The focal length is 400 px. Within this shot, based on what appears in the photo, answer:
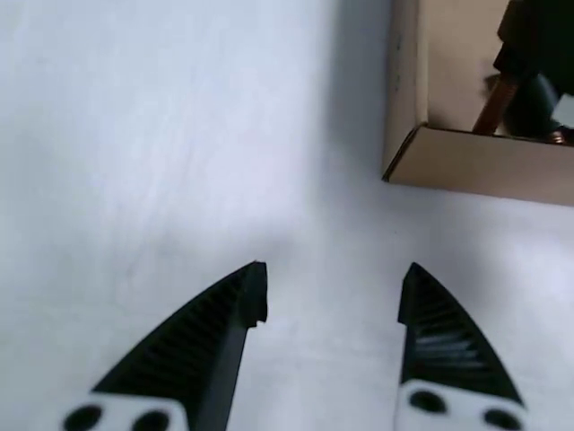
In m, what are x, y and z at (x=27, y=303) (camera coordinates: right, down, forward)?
(-0.109, 0.037, 0.170)

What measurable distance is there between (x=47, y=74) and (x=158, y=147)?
7.7cm

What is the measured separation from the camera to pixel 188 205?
0.189m

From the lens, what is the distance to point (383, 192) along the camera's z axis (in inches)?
7.63

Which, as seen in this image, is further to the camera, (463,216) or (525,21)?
(463,216)

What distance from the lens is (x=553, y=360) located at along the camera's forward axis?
168 mm

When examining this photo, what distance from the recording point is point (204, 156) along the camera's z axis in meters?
0.198

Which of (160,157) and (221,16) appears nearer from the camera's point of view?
(160,157)

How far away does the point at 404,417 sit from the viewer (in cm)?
7.3

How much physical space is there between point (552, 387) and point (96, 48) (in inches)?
10.73

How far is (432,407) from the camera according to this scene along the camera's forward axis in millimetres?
76

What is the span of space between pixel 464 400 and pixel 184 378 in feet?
0.182

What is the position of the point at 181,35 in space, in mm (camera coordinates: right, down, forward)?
(-59, -100, 227)

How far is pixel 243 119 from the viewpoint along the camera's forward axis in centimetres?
20.7

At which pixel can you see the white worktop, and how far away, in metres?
(153, 135), 0.202 metres

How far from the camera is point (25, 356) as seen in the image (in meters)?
0.162

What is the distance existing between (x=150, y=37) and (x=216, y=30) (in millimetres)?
37
